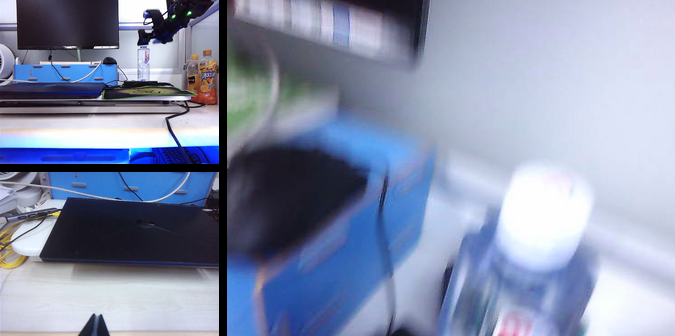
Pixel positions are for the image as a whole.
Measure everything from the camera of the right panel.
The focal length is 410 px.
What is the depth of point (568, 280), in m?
0.158
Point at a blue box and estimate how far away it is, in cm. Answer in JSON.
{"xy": [330, 279], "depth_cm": 28.9}
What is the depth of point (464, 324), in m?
0.175
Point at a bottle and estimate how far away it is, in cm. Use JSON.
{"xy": [514, 306], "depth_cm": 15.6}
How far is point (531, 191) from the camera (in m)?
0.156
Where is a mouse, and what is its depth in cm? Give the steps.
Location: (267, 197)
Edge pixels: (233, 156), (303, 243)
Size in pixels = sqrt((303 - 233)^2 + (243 - 156)^2) = 112 px
True size: about 7.1 cm
Depth = focal length * true size / size in pixels = 410 * 7.1 / 112 = 26.0 cm
